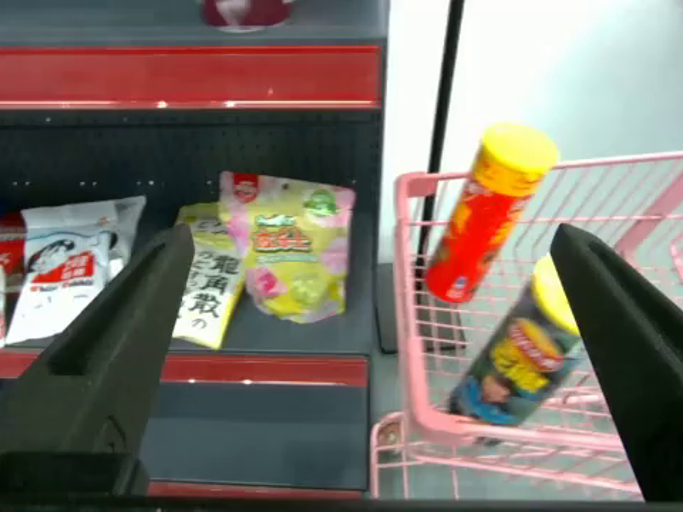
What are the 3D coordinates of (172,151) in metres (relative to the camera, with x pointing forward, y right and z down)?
(0.730, -0.266, -0.164)

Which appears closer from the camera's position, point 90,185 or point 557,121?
point 90,185

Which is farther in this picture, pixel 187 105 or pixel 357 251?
pixel 357 251

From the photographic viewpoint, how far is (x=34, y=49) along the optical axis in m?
0.319

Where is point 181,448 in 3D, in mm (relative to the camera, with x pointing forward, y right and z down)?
(933, -322, 388)

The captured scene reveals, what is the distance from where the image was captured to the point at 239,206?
23.00 inches

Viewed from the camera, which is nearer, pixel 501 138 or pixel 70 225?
pixel 501 138

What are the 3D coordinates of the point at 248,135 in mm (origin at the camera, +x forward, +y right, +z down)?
(704, -141, -181)

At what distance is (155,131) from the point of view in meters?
0.703

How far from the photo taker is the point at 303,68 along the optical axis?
1.055 ft

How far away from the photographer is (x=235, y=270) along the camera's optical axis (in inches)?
27.21

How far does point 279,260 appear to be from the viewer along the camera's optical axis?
601 millimetres

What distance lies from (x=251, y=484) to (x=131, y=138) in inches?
25.84

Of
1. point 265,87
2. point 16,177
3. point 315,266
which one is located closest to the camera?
point 265,87

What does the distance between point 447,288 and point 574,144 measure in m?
1.662

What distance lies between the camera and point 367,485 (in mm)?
888

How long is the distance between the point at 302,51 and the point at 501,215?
0.250m

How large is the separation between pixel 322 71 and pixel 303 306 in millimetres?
374

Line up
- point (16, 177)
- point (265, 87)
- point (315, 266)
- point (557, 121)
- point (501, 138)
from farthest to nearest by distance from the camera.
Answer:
point (557, 121) > point (16, 177) > point (315, 266) > point (501, 138) > point (265, 87)

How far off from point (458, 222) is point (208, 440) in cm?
72.7

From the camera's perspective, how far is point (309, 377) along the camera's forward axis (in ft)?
2.104

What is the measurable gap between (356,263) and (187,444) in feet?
1.787

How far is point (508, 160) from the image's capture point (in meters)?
0.418
